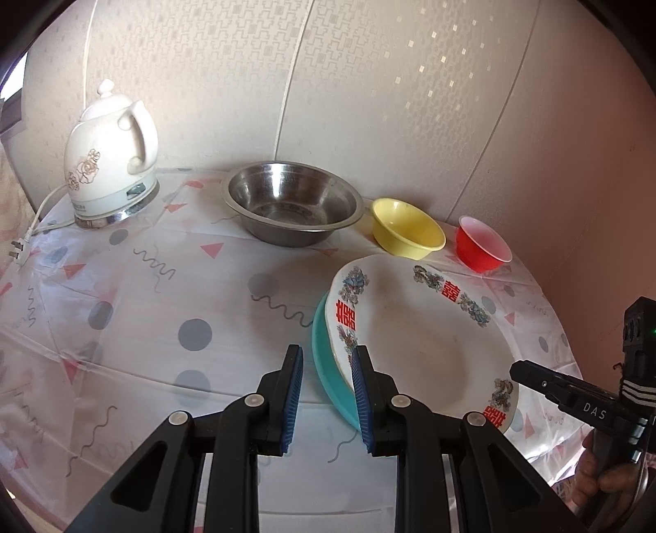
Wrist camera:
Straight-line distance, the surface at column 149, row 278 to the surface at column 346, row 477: 250mm.
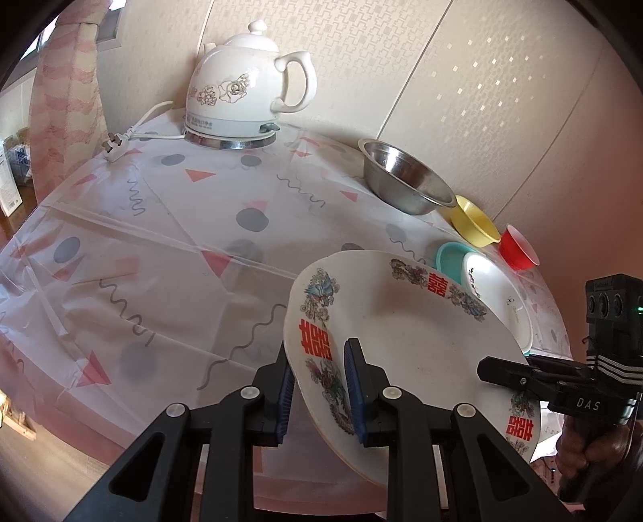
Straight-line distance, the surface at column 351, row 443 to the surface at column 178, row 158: 328mm.
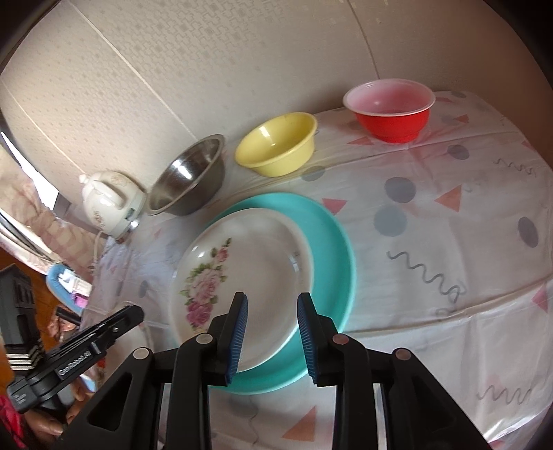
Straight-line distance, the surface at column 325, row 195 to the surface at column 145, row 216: 413mm.
